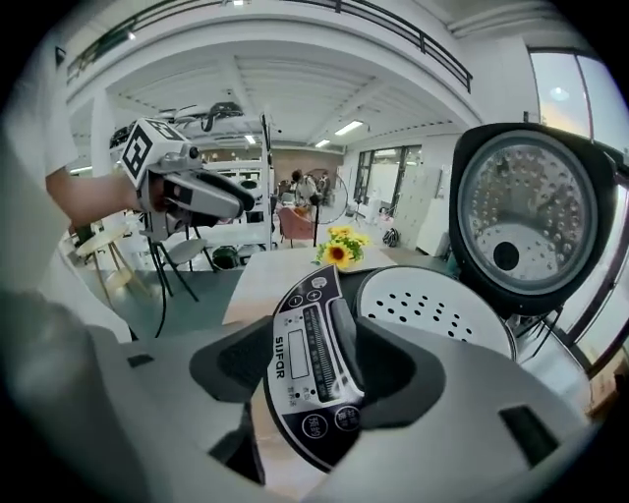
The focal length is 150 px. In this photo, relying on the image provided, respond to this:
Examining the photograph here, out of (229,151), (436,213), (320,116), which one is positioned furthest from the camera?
(229,151)

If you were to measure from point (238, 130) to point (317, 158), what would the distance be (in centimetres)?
432.7

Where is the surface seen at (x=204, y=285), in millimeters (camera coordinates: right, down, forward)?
(-1204, 420, 1386)

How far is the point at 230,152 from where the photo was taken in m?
4.49

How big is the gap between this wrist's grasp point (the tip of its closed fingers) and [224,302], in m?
1.50

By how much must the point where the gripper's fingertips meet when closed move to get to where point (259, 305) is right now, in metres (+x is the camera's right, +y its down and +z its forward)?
(-0.145, 0.107, 0.276)

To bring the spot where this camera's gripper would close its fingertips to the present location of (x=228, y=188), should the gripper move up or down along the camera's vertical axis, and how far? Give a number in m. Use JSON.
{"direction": "up", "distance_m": 0.144}

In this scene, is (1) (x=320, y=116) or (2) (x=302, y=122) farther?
(2) (x=302, y=122)

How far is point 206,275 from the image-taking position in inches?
60.48

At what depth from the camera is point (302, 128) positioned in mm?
3961

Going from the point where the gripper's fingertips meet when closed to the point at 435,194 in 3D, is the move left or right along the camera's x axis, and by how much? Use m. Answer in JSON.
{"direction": "right", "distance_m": 2.309}

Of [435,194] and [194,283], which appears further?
[435,194]

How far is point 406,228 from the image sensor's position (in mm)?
3055

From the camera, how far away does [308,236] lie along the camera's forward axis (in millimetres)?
2550

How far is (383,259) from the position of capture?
64.8 centimetres

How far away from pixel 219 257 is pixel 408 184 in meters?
3.83

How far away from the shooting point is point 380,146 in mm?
4131

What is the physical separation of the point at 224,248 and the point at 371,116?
159.05 inches

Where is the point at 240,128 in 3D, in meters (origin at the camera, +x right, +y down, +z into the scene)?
(-0.844, -1.344, 1.310)

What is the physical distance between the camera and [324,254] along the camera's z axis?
0.48 metres

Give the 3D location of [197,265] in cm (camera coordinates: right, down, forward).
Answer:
(-159.0, 25.2, 169.3)

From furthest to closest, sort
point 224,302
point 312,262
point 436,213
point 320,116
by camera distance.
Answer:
point 320,116, point 436,213, point 224,302, point 312,262

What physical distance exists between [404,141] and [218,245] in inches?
193.72

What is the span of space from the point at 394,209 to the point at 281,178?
13.408 ft

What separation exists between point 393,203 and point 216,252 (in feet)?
15.24

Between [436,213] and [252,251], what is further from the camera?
[436,213]

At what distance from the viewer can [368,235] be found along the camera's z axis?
3818 mm
